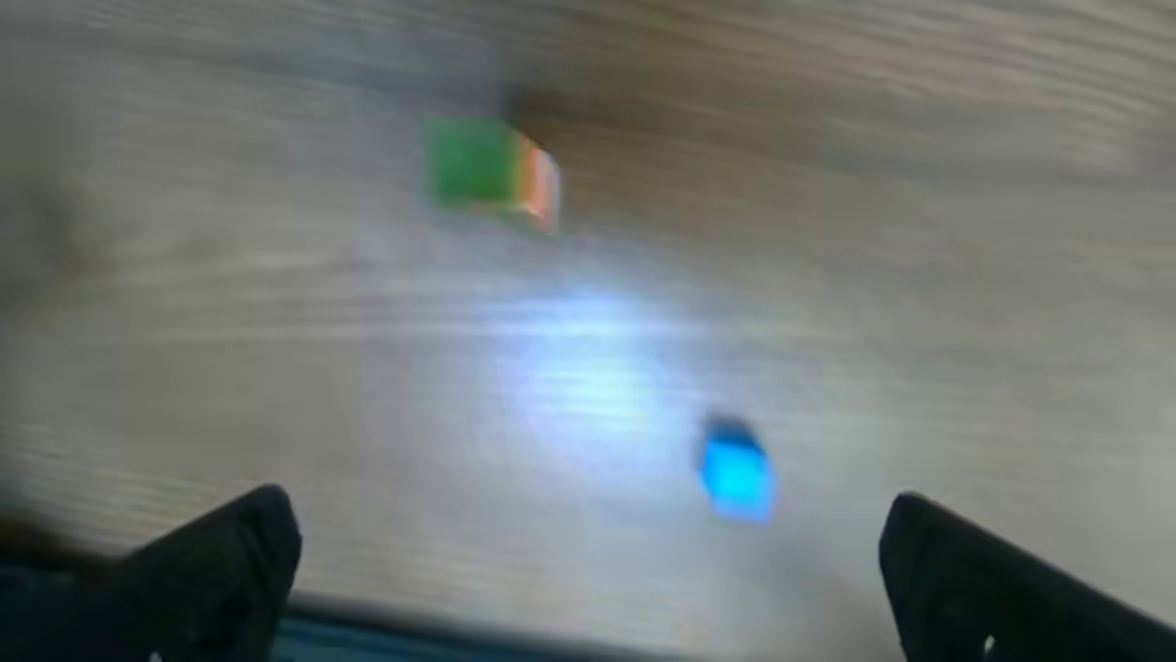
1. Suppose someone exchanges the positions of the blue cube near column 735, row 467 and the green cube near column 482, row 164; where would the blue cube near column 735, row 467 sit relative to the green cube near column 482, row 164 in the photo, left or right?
left
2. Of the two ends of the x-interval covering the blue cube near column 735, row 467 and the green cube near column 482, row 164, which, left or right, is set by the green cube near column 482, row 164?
left
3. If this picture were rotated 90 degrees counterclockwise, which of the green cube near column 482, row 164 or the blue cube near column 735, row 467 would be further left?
the green cube
